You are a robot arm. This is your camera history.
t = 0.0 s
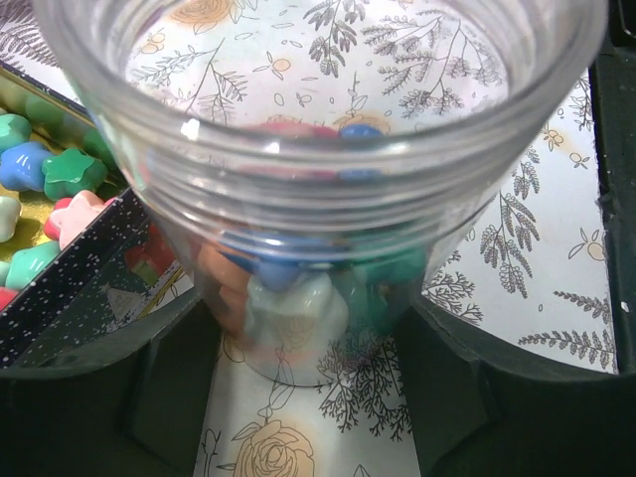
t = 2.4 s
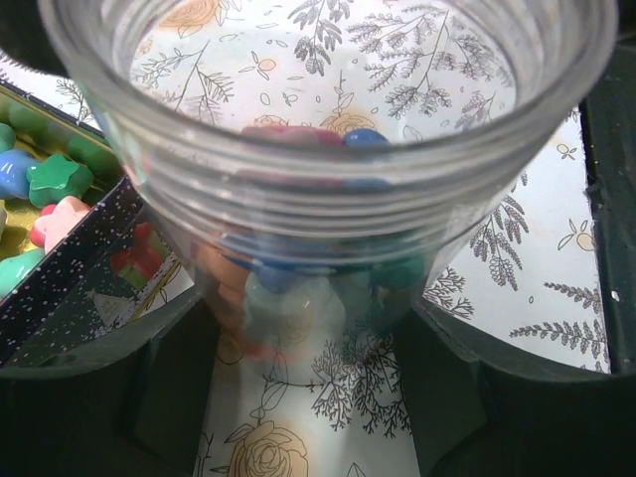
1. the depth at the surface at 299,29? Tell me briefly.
The camera is 22.4 centimeters from the surface at 299,29.
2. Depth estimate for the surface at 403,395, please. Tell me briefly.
The surface at 403,395 sits about 12.8 centimeters away.
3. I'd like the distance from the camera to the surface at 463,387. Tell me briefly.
That's 7.7 centimeters.
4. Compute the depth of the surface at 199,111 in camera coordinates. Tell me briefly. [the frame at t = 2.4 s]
Depth: 19.4 centimeters.
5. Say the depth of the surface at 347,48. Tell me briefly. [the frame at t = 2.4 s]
Close to 21.8 centimeters.
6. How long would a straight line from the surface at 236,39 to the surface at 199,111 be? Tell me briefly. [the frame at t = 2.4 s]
Roughly 5.7 centimeters in a straight line.
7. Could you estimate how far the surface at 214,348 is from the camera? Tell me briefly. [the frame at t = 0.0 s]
It's 13.3 centimeters away.
